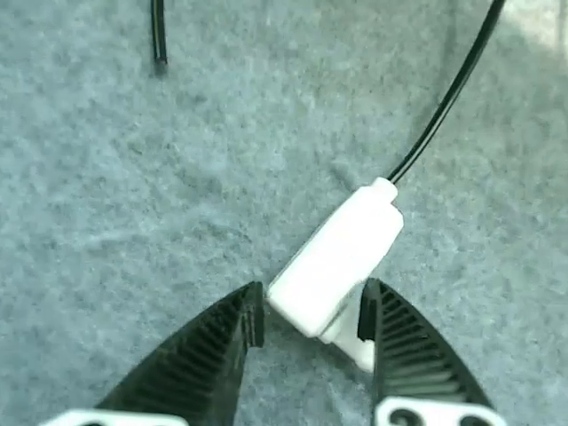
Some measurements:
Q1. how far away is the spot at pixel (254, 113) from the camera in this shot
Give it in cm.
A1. Maybe 15.4 centimeters.

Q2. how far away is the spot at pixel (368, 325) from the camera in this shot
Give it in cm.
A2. Maybe 11.6 centimeters.

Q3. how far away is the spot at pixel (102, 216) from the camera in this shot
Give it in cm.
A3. Maybe 14.8 centimeters.

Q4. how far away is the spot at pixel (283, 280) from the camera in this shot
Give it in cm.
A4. Maybe 13.1 centimeters.

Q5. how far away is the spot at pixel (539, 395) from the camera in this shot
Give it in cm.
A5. Maybe 15.4 centimeters.

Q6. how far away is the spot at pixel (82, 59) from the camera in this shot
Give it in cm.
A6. Maybe 15.1 centimeters.

